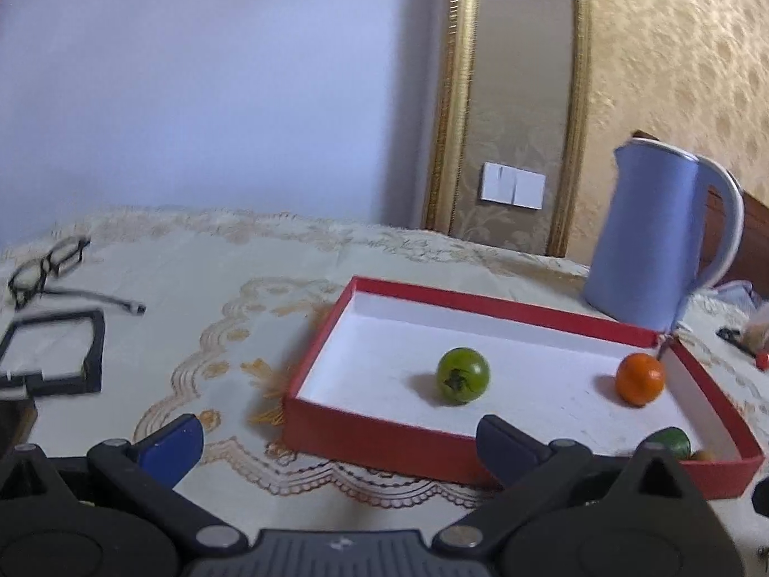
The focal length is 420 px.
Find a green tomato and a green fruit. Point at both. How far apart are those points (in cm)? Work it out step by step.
Green tomato: pixel (462, 372), depth ≈ 23.9 cm
Green fruit: pixel (681, 440), depth ≈ 17.9 cm
Difference across the image ≈ 14.0 cm
Depth difference = 23.9 - 17.9 = 6.0 cm
Straight-line distance = √(difference across the image² + depth difference²) = √(14.0² + 6.0²) = 15.2 cm
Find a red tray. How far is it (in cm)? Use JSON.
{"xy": [363, 400], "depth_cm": 24.8}
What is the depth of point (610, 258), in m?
0.437
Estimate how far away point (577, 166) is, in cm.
88.3
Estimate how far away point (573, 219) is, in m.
0.974
